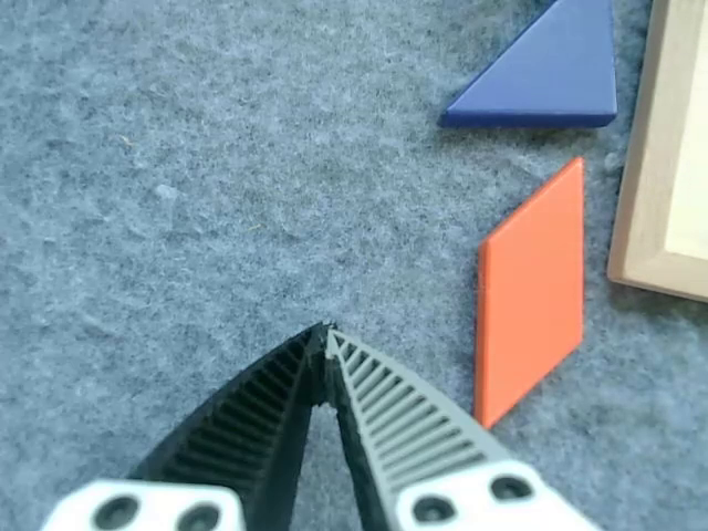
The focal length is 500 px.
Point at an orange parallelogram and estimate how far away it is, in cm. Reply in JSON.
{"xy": [530, 292], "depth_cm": 12.7}
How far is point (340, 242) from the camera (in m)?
0.136
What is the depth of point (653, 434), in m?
0.132
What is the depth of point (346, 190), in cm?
13.8
